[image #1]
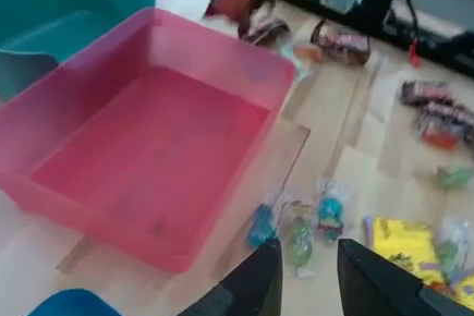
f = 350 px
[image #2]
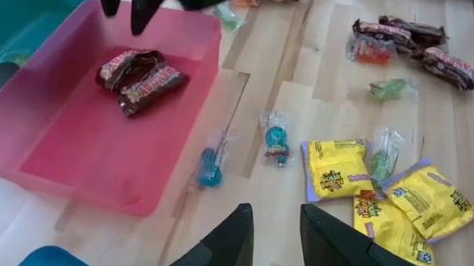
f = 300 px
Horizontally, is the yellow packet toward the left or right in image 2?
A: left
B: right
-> B
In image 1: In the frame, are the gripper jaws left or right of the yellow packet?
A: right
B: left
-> B
